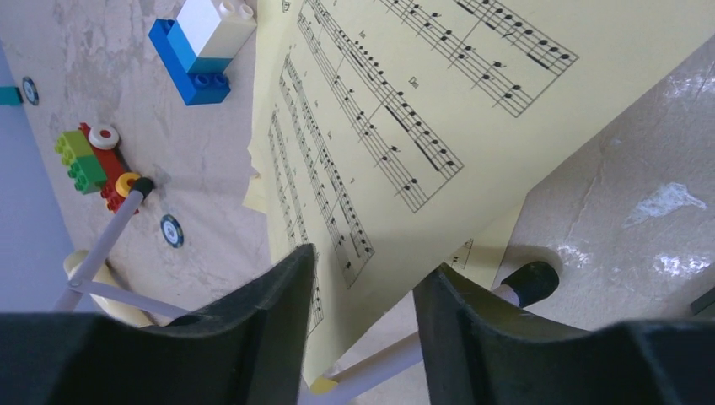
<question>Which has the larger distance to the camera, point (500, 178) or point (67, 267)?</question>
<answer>Point (67, 267).</answer>
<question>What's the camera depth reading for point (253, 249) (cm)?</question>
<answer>Approximately 34.2 cm.</answer>
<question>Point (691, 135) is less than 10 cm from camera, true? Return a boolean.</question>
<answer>False</answer>
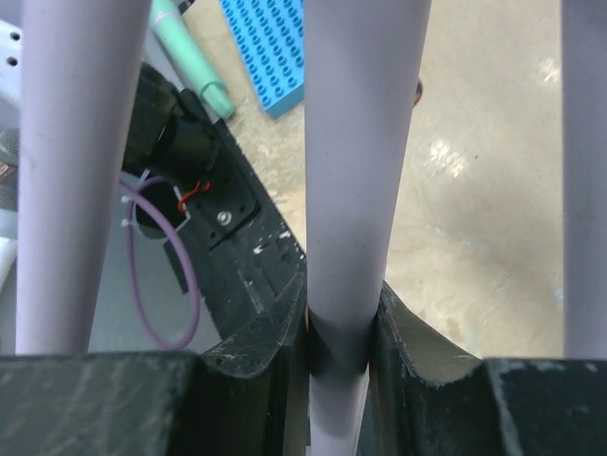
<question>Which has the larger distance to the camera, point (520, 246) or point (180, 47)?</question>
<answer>Point (180, 47).</answer>
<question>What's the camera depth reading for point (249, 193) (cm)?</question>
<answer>Approximately 41.0 cm.</answer>
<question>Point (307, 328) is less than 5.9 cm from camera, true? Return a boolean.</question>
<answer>False</answer>
